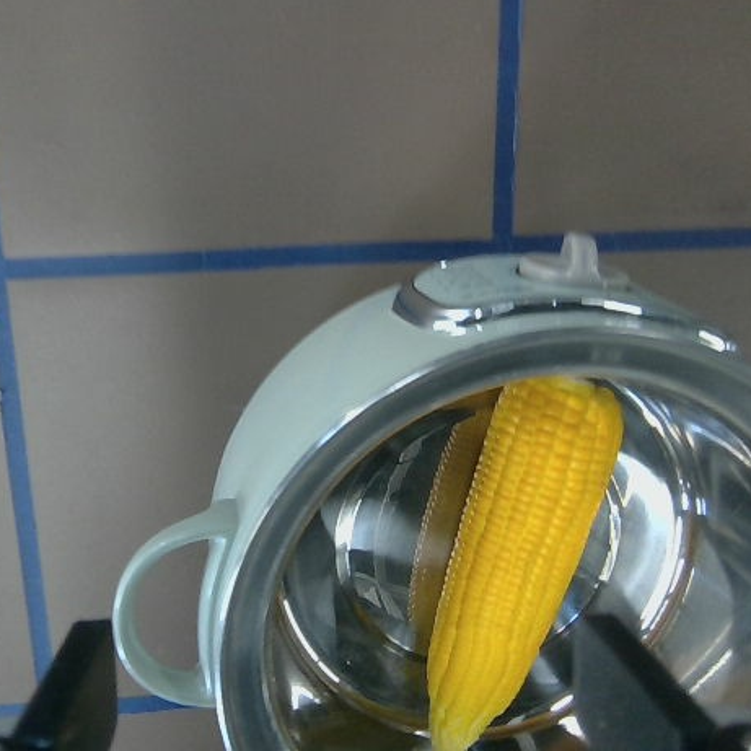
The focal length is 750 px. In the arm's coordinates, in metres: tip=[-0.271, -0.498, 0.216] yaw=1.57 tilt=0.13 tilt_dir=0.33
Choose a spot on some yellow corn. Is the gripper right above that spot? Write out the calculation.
Yellow corn: pixel (556, 429)
Going straight down, the gripper lands at: (308, 487)
Gap right in the picture ≈ 0.096 m
Gap up in the picture ≈ 0.004 m
Picture right, in the arm's axes = (cos(yaw), sin(yaw)) = (cos(1.57), sin(1.57)) = (0.001, 1.000)
Picture up, in the arm's axes = (-sin(yaw), cos(yaw)) = (-1.000, 0.001)
Move = gap right × picture right + gap up × picture up = 0.096 × (0.001, 1.000) + 0.004 × (-1.000, 0.001) = (-0.004, 0.096) m
New position = tip + move = (-0.271, -0.498) + (-0.004, 0.096) = (-0.275, -0.402) m
Distance to move = √((-0.004)² + 0.096²) = 0.096 m
Lined up (within 0.02 m)? 0.096 ≥ 0.02, so no
